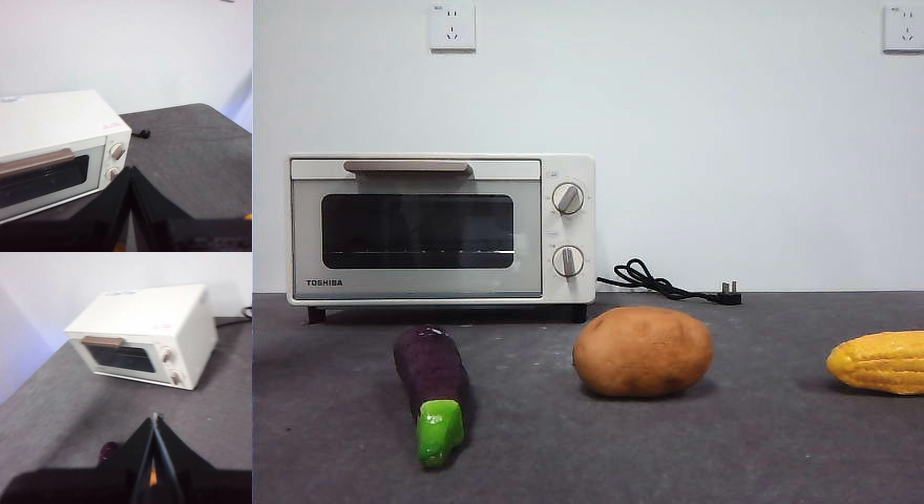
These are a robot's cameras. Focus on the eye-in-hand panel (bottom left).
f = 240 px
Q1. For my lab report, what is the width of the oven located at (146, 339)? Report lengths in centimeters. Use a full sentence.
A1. The width across the oven located at (146, 339) works out to 26.7cm.

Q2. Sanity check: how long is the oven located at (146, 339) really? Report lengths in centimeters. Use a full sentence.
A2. End to end, the oven located at (146, 339) spans about 42.1cm.

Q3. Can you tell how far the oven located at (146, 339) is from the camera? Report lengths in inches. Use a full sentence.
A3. The oven located at (146, 339) appears at a camera distance of 21.0in.

